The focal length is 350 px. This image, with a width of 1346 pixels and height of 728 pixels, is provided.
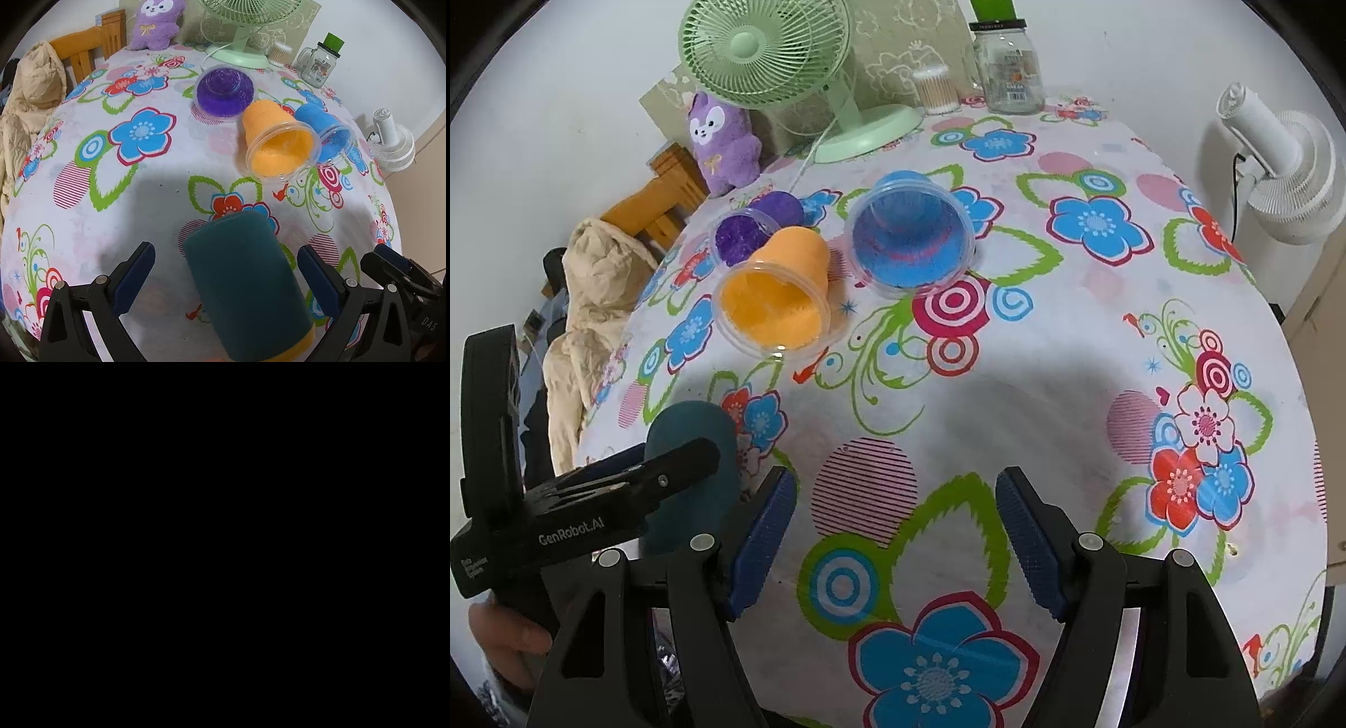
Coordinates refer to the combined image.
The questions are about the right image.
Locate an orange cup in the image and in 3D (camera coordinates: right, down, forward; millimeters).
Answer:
[780, 290], at (-89, -72, 252)

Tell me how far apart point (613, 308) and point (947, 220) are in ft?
2.640

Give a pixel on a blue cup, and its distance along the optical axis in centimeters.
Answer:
[909, 228], 24.5 centimeters

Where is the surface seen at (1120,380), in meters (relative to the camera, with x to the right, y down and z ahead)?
(0.116, -0.002, 0.150)

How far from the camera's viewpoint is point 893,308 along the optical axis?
0.223m

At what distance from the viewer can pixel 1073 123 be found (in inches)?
11.35

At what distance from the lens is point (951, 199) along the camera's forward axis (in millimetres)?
174

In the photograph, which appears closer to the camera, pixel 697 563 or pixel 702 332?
pixel 697 563

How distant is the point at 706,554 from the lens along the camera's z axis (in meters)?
0.067

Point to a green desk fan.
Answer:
(785, 67)

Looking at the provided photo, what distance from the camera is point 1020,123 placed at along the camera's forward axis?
0.315m

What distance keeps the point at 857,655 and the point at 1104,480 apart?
0.143 m

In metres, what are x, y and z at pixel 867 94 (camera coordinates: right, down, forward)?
(-0.046, -0.483, 0.428)

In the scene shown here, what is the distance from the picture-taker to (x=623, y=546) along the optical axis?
205mm

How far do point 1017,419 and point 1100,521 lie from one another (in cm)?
6.5

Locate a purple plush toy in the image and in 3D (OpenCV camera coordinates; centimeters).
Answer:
[724,139], at (-28.1, -40.2, 41.2)

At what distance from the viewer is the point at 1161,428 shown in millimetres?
131

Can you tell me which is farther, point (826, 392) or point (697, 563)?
point (826, 392)

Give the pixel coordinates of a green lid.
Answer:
(994, 9)

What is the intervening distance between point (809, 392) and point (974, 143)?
1.064ft

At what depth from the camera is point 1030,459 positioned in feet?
0.492

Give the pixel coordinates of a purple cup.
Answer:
(753, 228)
